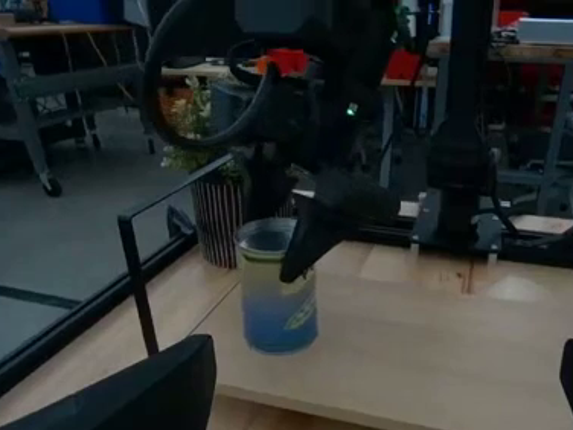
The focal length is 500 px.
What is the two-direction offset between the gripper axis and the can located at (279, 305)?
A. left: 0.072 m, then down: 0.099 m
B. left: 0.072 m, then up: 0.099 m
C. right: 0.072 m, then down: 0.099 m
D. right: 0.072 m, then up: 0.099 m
A
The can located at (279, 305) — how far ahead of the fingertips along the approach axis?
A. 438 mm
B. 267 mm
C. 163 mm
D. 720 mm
B
